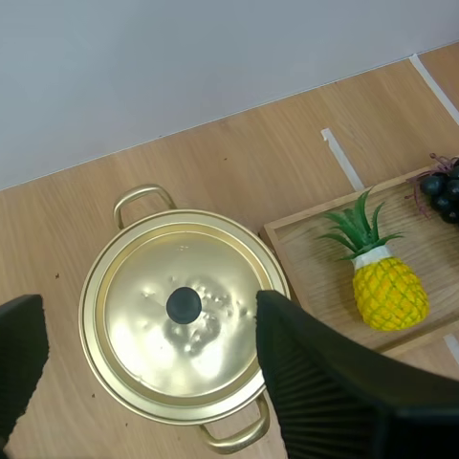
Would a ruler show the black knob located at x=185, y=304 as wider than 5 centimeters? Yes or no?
No
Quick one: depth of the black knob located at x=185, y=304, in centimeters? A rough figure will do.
28 centimeters
